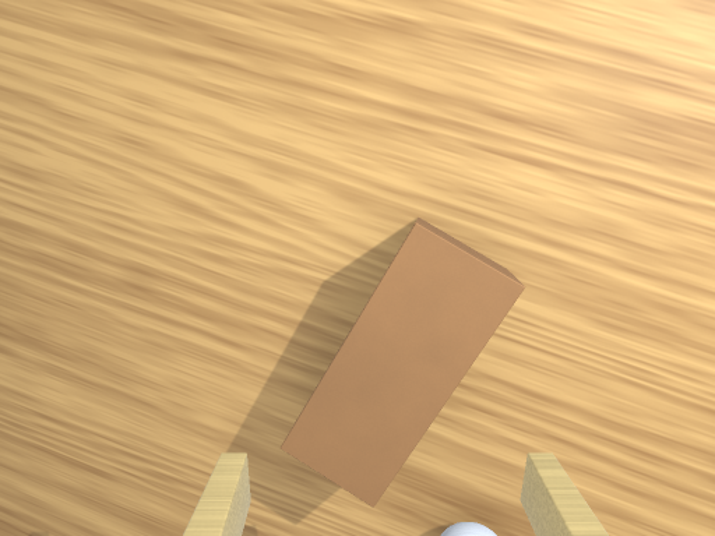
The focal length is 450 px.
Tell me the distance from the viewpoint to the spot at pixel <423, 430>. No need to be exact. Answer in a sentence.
The depth is 19 cm.
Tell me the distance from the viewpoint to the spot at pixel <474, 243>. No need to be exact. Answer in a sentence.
The depth is 22 cm.
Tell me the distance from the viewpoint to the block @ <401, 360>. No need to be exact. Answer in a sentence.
The depth is 18 cm.
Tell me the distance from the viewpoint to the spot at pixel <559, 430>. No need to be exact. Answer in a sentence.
The depth is 22 cm.
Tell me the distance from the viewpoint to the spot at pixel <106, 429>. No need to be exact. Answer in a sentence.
The depth is 27 cm.
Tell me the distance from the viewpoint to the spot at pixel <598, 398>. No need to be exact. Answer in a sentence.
The depth is 22 cm.
